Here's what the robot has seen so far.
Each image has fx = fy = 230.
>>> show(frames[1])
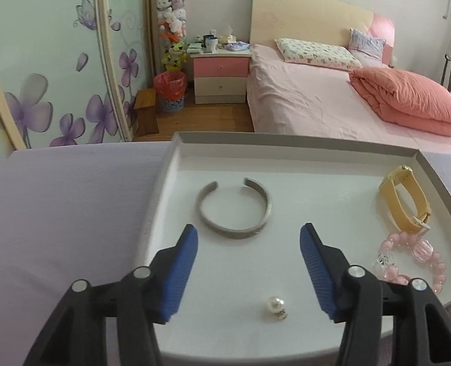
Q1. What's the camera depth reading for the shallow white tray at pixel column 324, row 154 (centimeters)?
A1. 24.4 cm

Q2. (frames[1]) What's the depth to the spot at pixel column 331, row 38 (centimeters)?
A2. 157.3 cm

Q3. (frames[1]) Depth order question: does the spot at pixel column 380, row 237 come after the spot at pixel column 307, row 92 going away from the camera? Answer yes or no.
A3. No

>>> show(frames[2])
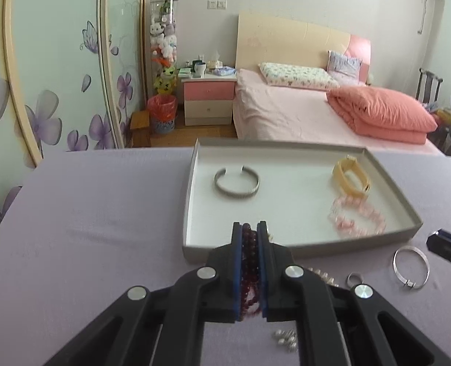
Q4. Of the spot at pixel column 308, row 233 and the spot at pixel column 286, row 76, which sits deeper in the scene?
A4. The spot at pixel column 286, row 76

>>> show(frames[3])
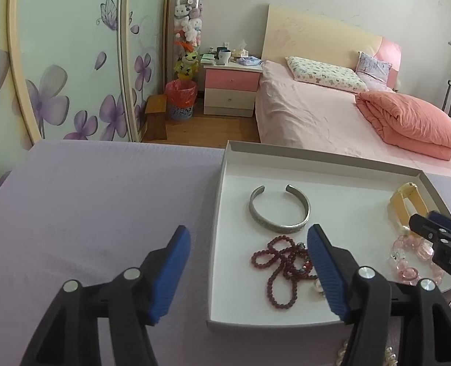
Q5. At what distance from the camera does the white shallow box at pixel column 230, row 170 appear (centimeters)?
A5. 27.7 cm

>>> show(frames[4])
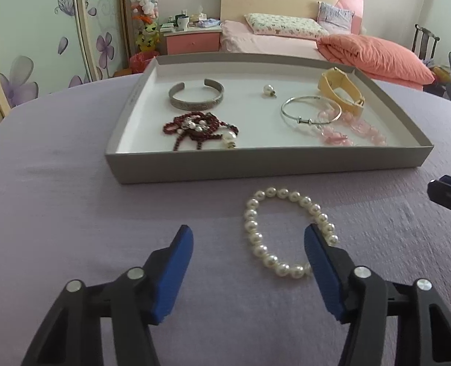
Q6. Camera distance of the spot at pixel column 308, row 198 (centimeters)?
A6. 16.3 cm

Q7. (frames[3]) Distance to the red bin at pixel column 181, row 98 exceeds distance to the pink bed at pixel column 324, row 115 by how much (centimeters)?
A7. 50.3 cm

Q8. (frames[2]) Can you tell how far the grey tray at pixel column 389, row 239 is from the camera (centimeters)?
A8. 23.2 cm

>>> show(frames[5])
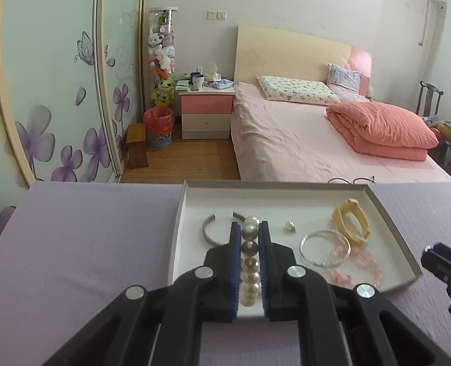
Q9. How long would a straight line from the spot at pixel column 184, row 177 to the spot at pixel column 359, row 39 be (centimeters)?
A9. 225.4 cm

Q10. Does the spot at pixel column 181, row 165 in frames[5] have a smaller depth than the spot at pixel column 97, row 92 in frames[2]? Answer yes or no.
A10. No

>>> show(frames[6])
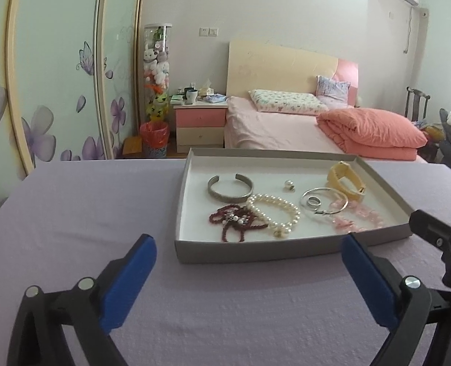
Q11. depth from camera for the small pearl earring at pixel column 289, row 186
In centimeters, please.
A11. 33.9 cm

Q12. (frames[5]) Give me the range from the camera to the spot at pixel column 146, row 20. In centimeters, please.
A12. 152.7 cm

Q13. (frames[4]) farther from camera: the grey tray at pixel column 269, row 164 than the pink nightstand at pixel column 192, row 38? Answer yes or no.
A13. No

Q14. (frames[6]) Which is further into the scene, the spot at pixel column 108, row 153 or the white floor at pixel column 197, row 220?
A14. The spot at pixel column 108, row 153

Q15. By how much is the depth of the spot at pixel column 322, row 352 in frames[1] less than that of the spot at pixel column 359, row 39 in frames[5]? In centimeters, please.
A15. 162.0 cm

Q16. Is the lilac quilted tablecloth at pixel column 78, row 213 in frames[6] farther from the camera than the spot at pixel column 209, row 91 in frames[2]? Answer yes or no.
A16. No

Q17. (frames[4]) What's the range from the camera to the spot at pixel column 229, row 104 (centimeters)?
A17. 25.1 cm

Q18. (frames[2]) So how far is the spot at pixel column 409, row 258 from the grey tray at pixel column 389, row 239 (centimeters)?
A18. 5.5 cm

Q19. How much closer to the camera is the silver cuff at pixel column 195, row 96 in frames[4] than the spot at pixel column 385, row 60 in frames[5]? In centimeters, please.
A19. 157.7 cm

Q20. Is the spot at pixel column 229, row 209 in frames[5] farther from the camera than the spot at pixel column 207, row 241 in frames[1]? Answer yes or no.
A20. Yes

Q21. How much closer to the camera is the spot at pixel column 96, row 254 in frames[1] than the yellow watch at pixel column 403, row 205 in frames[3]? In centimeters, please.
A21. 4.9 cm

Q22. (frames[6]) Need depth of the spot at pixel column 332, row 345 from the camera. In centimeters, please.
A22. 14.2 cm

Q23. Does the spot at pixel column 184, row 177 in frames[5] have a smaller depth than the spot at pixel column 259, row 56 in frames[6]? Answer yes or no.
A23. Yes

